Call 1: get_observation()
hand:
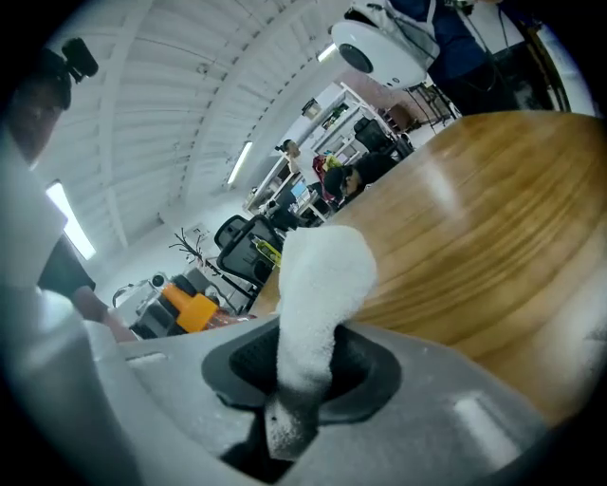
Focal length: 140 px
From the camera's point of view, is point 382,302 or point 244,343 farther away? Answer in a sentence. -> Of point 244,343 and point 382,302, the camera is farther from point 382,302.
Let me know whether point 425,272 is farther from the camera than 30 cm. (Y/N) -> N
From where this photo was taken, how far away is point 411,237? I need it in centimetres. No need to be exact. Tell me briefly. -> The camera is separated from point 411,237 by 19 cm.
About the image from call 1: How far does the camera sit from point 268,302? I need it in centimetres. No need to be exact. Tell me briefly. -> Point 268,302 has a depth from the camera of 44 cm.
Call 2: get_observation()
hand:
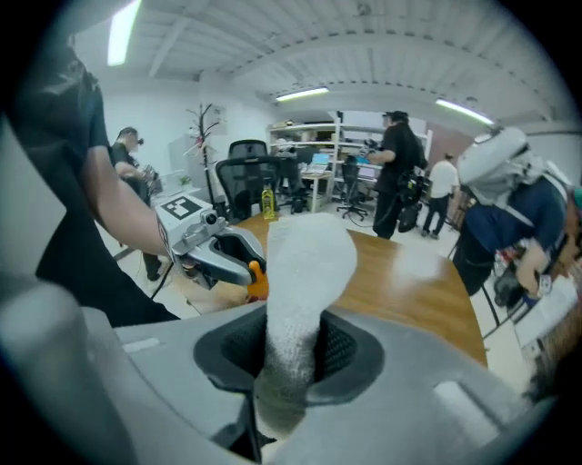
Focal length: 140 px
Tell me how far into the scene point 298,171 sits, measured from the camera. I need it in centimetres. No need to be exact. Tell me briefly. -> Looking through the camera, point 298,171 is about 233 cm away.
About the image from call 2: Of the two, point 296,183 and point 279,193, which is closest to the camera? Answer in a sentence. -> Between point 296,183 and point 279,193, the one closer to the camera is point 296,183.
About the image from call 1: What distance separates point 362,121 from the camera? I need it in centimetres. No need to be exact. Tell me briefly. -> Along the camera's viewing axis, point 362,121 is 210 cm out.
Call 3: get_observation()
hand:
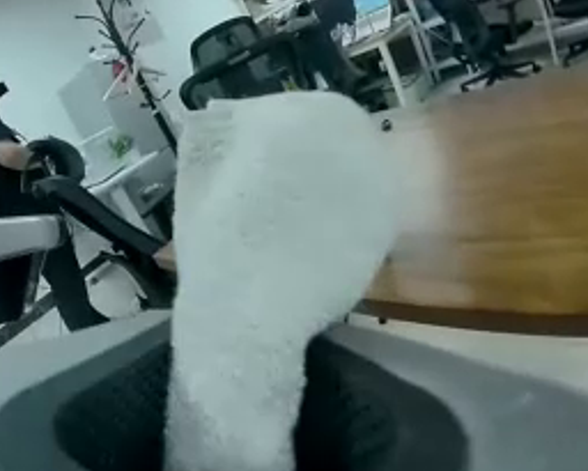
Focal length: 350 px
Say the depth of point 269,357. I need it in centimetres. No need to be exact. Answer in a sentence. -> The distance between the camera and point 269,357 comes out to 8 cm.
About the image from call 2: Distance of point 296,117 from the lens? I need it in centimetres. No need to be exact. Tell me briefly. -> In camera coordinates, point 296,117 has a depth of 352 cm.
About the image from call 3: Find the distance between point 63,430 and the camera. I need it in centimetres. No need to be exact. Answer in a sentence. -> The distance between the camera and point 63,430 comes out to 6 cm.
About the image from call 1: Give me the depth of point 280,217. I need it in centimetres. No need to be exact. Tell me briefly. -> Point 280,217 lies at roughly 249 cm from the camera.
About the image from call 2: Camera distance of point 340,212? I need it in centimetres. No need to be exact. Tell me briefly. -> Point 340,212 sits 276 cm from the camera.
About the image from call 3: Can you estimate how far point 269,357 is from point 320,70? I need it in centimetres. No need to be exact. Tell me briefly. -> From point 320,70 to point 269,357 it is 282 cm.
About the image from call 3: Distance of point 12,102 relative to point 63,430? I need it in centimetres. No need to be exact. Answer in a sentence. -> A straight line from point 63,430 to point 12,102 would be 303 cm long.
